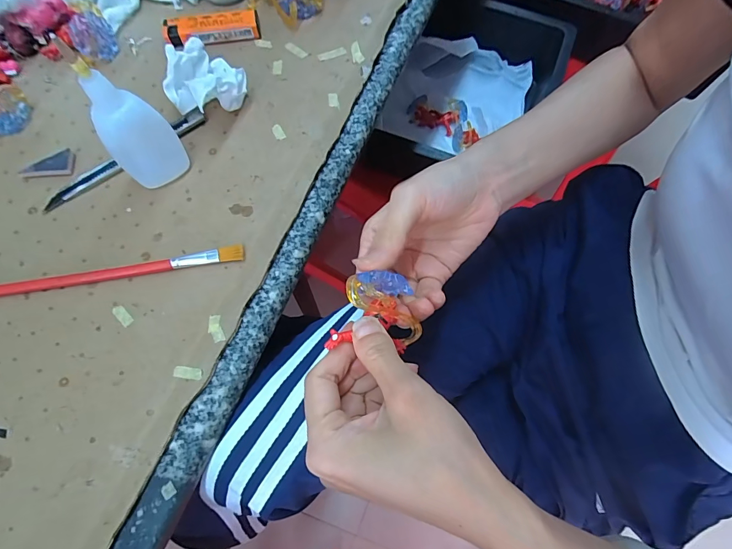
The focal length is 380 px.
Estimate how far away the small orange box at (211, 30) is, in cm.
32.4
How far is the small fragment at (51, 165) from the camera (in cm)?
29.2
